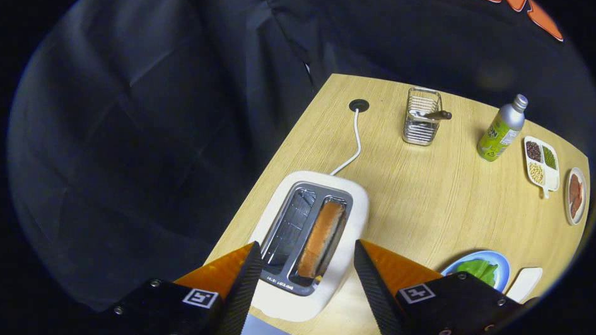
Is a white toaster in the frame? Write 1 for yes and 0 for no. 1
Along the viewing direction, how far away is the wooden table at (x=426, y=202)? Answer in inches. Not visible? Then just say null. 13 inches.
